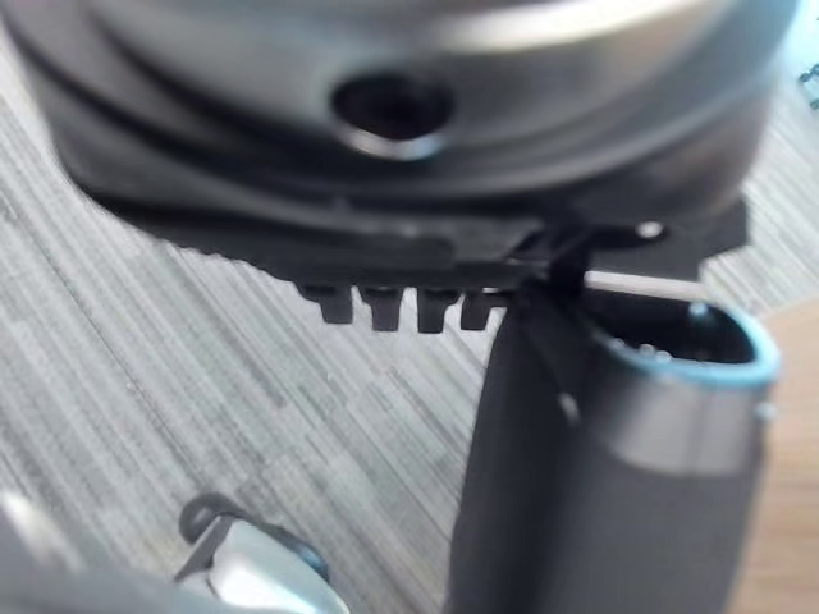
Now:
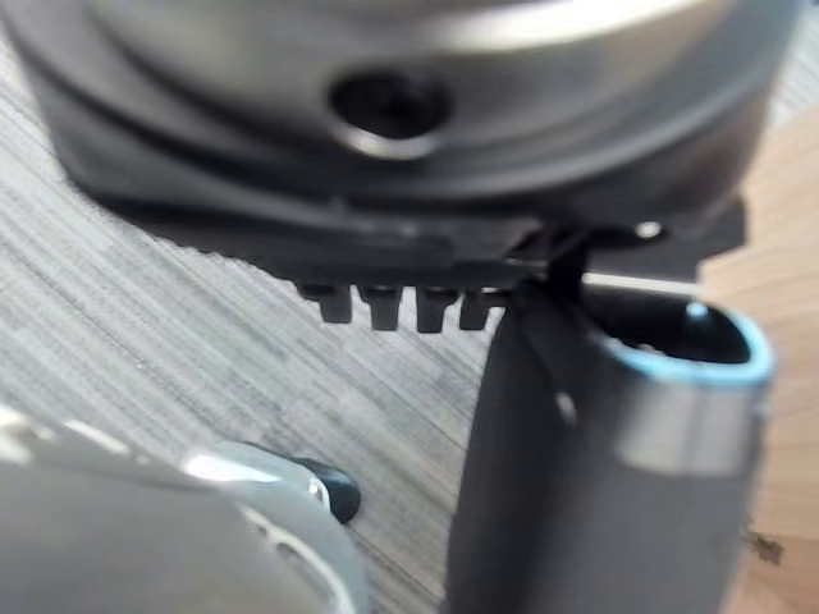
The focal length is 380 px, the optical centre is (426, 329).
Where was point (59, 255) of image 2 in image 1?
[83, 254]
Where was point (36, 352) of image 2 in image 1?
[27, 348]
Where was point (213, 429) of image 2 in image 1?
[186, 470]
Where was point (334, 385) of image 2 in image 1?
[327, 445]
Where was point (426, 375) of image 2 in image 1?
[428, 452]
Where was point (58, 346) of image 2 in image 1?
[51, 346]
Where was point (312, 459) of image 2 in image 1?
[285, 529]
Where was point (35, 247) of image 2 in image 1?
[61, 242]
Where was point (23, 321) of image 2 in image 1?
[25, 314]
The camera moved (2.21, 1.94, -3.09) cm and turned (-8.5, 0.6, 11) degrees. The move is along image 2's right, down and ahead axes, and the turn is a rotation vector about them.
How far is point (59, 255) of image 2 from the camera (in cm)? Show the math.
In image 1: (83, 254)
Lens distortion: small
With the camera's turn undone = (83, 254) rotated by (8.5, -0.6, -11) degrees = (52, 264)
Parallax in y = 264 - 255 = 9 px, too small to triangulate
Depth by eye ≈ 50.1 cm
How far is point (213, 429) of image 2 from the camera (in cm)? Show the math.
In image 1: (186, 470)
Lens distortion: small
With the camera's turn undone = (186, 470) rotated by (8.5, -0.6, -11) degrees = (217, 451)
Parallax in y = 451 - 429 = 22 px
Pixels from centre = 451 - 329 = 122 px
Depth = (focal length · move down - pixels from centre · move ahead) / parallax = (380 · 1.94 - 122 · (-3.09)) / 22 = (737.2 - (-376.98)) / 22 = 1114.18 / 22 = 50.6 cm
